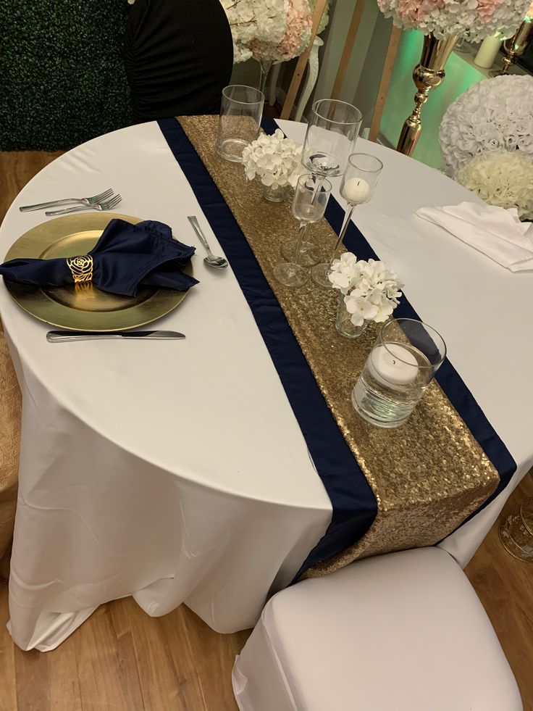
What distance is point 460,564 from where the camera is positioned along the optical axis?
1062 mm

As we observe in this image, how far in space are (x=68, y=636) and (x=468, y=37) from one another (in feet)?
6.25

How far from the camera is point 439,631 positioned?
0.92 meters

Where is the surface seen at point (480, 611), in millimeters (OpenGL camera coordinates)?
(373, -445, -969)

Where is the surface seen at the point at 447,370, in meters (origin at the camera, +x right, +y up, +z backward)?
(0.32, -0.03, -0.99)

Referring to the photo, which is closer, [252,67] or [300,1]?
[300,1]

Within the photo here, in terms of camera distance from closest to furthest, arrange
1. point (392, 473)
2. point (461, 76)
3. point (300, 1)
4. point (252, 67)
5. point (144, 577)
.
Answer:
point (392, 473), point (144, 577), point (300, 1), point (461, 76), point (252, 67)

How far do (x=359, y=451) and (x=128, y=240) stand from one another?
53 centimetres

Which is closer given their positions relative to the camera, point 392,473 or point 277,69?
point 392,473

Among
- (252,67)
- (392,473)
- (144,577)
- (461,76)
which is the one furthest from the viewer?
(252,67)

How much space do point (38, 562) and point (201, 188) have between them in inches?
33.4

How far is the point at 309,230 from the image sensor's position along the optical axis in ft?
4.03

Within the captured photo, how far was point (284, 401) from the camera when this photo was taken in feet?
2.86

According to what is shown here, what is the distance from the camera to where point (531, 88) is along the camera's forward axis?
169 cm

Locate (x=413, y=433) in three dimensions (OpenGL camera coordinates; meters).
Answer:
(0.23, -0.12, -0.87)

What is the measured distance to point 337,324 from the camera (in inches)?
39.5

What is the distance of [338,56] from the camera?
9.94 ft

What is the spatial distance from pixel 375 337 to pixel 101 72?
2383 millimetres

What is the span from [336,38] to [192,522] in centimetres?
294

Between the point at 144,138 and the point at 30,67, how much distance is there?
1.68 meters

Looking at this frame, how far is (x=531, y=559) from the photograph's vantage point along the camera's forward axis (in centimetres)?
167

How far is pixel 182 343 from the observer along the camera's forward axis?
3.01 feet

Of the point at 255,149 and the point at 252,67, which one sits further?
the point at 252,67
